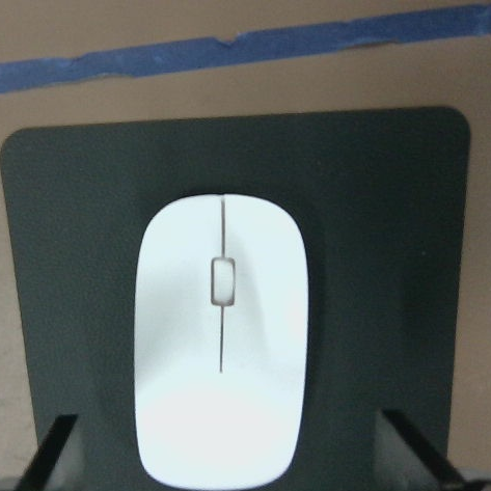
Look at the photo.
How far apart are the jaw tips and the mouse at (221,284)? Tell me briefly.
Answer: I estimate 4.6 cm.
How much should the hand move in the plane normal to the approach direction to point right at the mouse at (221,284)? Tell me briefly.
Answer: It's 0.1 cm left and 4.5 cm up.
